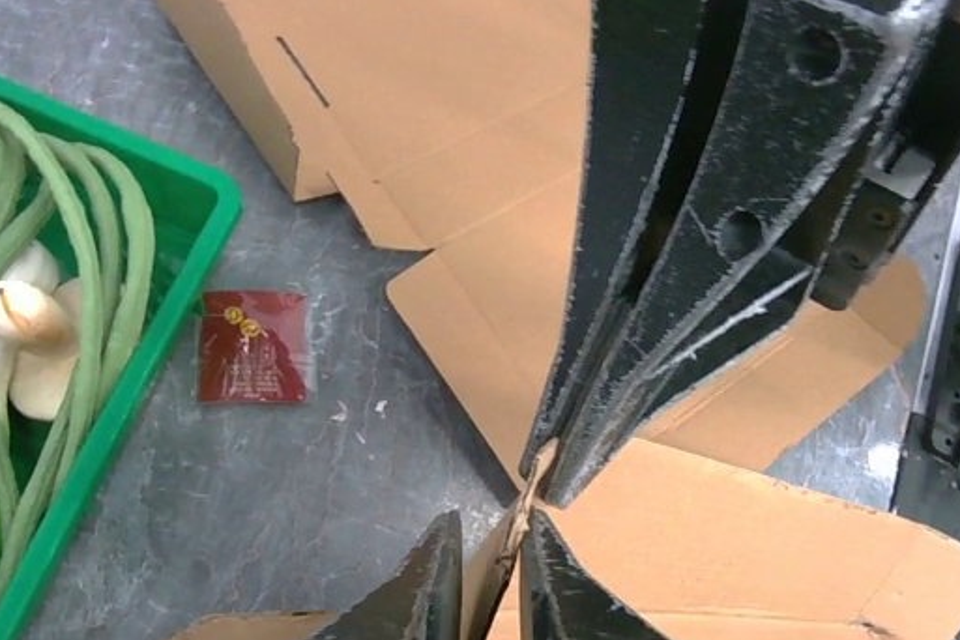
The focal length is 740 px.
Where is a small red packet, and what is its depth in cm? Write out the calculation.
Position in the image: (255, 350)
Endpoints: (255, 292), (255, 401)
Size in the image = 401 - 292 = 109 px
Actual size ~ 6.7 cm
Depth = focal length * actual size / size in the image = 740 * 6.7 / 109 = 45.5 cm
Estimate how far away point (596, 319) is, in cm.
15.2
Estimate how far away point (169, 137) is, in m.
0.45
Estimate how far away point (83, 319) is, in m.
0.34
